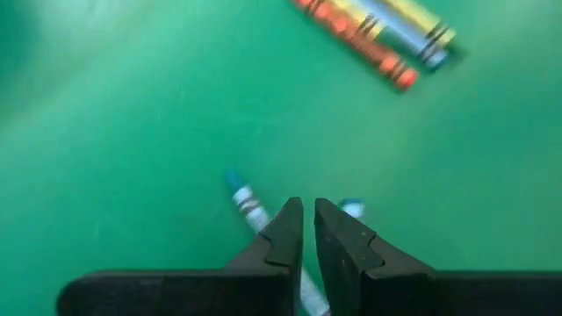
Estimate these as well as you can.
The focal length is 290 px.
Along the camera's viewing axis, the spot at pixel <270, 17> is 16cm out.
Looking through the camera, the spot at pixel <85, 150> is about 14cm away.
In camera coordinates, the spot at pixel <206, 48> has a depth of 16cm.
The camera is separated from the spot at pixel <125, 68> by 15cm.
